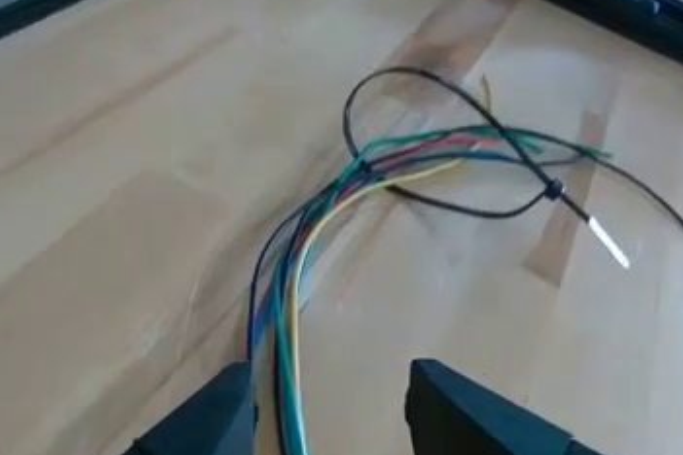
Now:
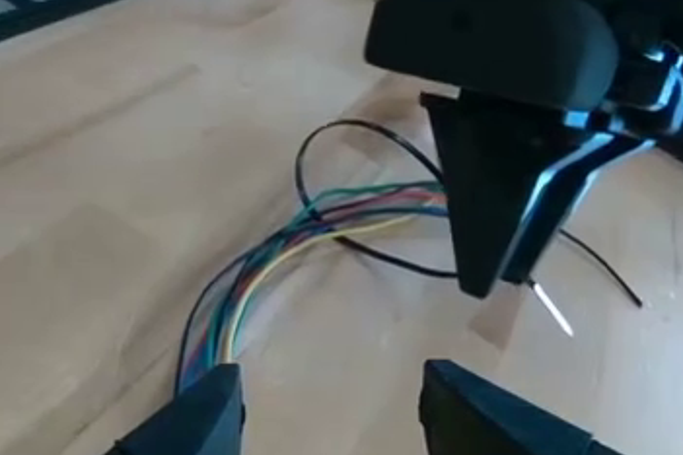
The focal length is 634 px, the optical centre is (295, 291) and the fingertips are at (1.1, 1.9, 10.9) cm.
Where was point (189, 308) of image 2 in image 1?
[254, 261]
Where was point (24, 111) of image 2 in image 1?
[76, 84]
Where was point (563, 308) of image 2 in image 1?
[618, 241]
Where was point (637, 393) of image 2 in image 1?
out of view
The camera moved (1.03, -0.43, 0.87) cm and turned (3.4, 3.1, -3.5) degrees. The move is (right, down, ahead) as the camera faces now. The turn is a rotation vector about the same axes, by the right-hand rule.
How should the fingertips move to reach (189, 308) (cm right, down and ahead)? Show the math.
Same point in image 1: (254, 261)
Lens distortion: small
Corrected for the turn = (254, 261) rotated by (-3.4, -3.1, 3.5) degrees = (220, 295)
Disparity in x = 220 − 189 = 31 px
Pixels from centre = 220 − 295 = -75 px
Depth = (focal length × move right − pixels from centre × move ahead) / disparity = (634 × 1.03 − (-75) × 0.87) / 31 = (653.02 − (-65.25)) / 31 = 718.27 / 31 = 23.2 cm
Right of the camera = (x − centre x) × depth / focal length = (189 − 295) × 23.2 / 634 = -3.9 cm
Down from the camera = (y − centre y) × depth / focal length = (308 − 291) × 23.2 / 634 = 0.6 cm
Offset = (right, down, depth) − fingertips = (-3.9, 0.6, 23.2) − (1.1, 1.9, 10.9) = (-5.0, -1.3, 12.3) cm
Between the fingers? no
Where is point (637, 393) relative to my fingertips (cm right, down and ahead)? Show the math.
Same point in image 1: out of view, so can't triangulate
Depth ≈ 28.7 cm
Right of the camera = (x − centre x) × depth / focal length = (637 − 295) × 28.7 / 634 = 15.5 cm
Down from the camera = (y − centre y) × depth / focal length = (393 − 291) × 28.7 / 634 = 4.6 cm
Offset = (right, down, depth) − fingertips = (15.5, 4.6, 28.7) − (1.1, 1.9, 10.9) = (14.4, 2.7, 17.8) cm
Between the fingers? no
